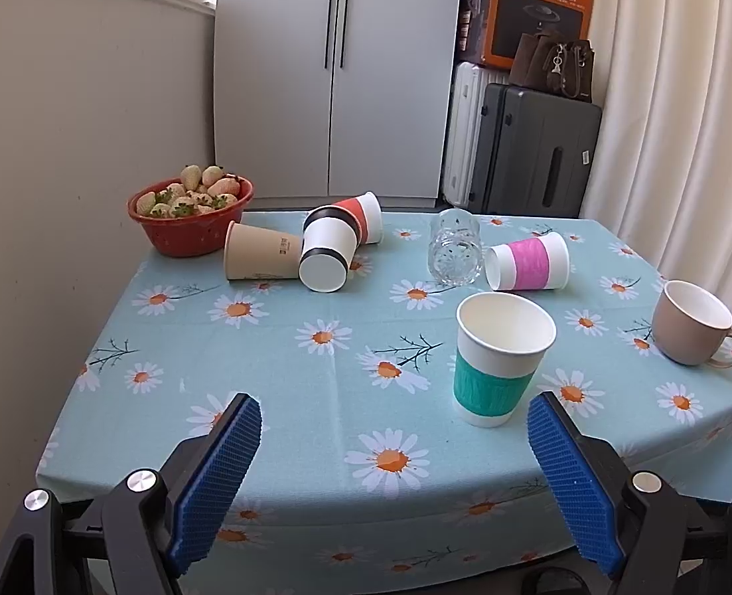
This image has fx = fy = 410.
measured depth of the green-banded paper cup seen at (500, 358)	26 centimeters
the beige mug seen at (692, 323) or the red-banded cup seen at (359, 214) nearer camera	the beige mug
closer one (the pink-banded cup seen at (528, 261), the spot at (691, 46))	the pink-banded cup seen at (528, 261)
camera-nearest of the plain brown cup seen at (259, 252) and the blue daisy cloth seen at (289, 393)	the blue daisy cloth
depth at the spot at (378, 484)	27 centimeters
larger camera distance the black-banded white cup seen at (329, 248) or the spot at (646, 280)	the spot at (646, 280)
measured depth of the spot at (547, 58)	113 centimeters
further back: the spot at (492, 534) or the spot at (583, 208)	the spot at (583, 208)
